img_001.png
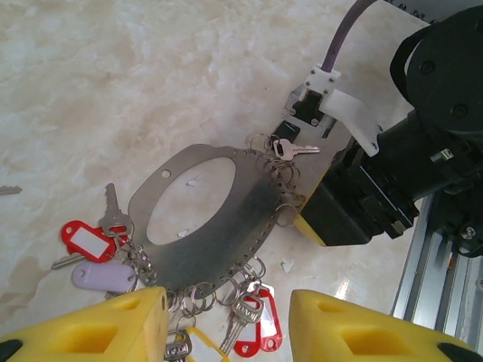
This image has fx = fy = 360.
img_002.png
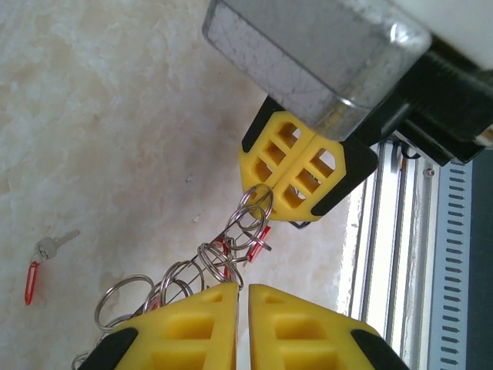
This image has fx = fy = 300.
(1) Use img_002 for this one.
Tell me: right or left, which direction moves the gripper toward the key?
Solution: left
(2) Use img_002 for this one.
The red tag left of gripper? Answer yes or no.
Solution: Yes.
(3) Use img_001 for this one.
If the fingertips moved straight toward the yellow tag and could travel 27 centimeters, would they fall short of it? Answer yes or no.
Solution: No.
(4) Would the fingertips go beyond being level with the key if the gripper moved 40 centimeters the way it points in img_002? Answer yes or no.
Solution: Yes.
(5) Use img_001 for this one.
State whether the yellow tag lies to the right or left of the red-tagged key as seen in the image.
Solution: right
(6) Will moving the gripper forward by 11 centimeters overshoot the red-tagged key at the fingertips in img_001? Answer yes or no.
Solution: No.
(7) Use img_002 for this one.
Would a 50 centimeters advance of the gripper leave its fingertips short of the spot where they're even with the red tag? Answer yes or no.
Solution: No.
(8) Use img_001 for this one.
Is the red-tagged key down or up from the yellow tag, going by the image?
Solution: up
